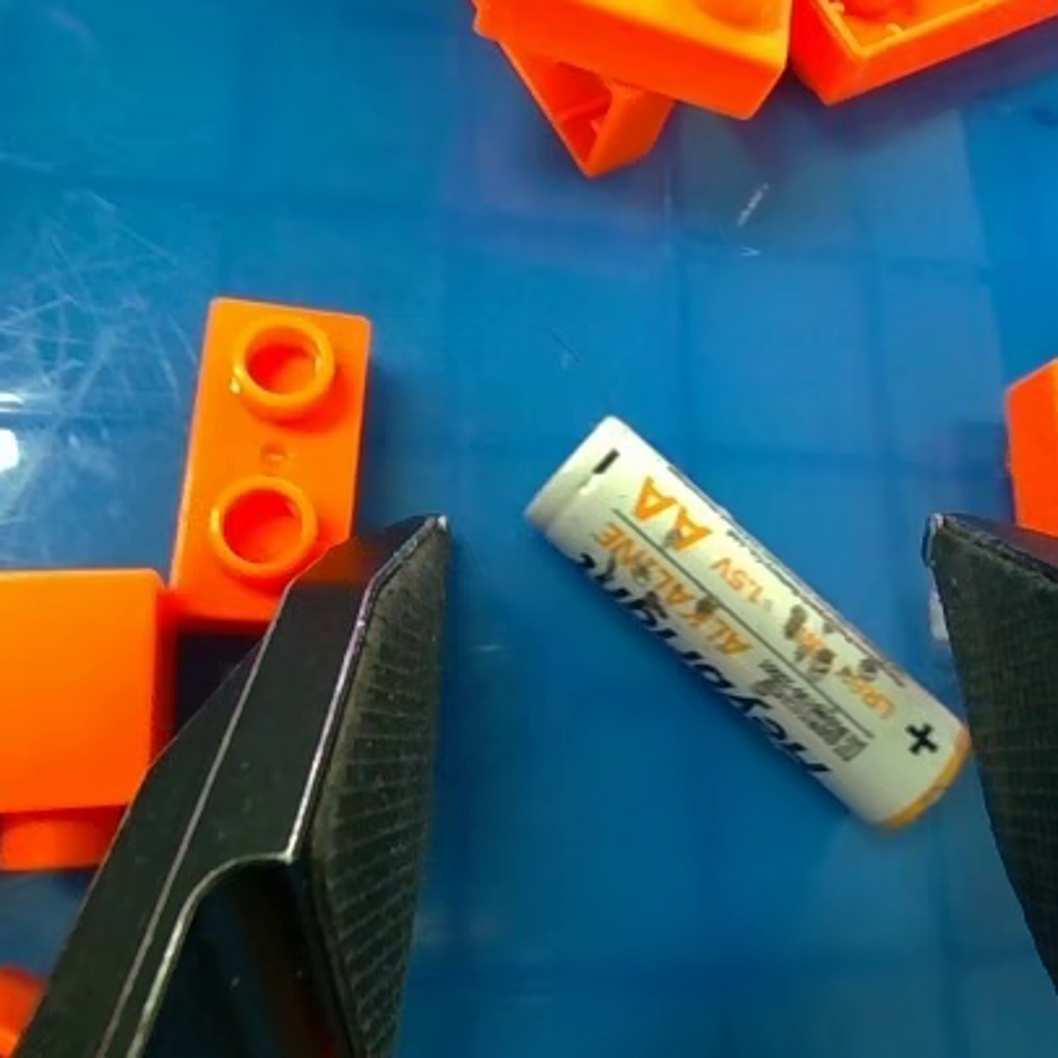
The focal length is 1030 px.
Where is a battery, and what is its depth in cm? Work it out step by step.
Position in the image: (749, 618)
Edges: (565, 462), (939, 795)
Size in pixels = sqrt((939 - 565)**2 + (795 - 462)**2) = 501 px
Physical size ~ 5.1 cm
Depth = focal length * physical size / size in pixels = 1030 * 5.1 / 501 = 10.5 cm
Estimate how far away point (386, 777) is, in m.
0.08
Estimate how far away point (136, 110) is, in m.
0.12
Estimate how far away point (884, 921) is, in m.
0.11
